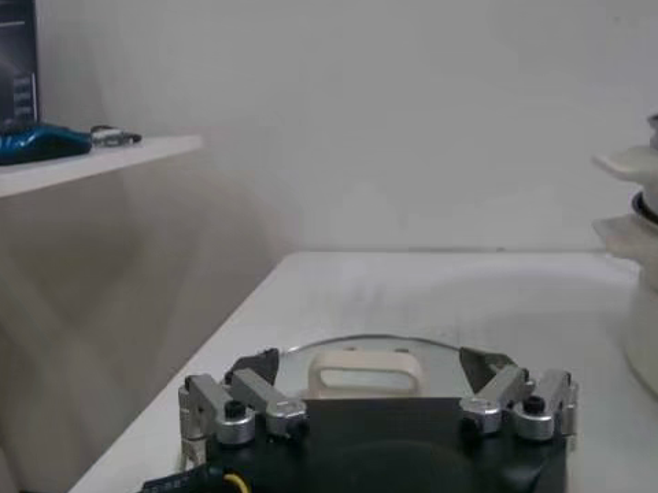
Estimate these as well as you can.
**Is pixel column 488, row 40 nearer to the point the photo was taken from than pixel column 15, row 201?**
yes

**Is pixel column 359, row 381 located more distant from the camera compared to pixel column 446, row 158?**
no

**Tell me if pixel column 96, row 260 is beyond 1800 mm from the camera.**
no

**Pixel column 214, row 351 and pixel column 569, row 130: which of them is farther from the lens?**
pixel column 569, row 130

